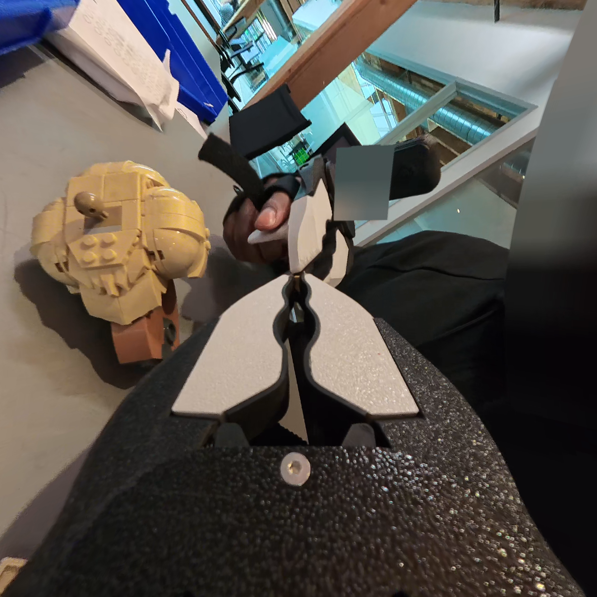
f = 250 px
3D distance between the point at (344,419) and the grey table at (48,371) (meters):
0.133
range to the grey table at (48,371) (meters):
0.113
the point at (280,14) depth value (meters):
4.450
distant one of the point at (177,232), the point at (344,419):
point at (177,232)
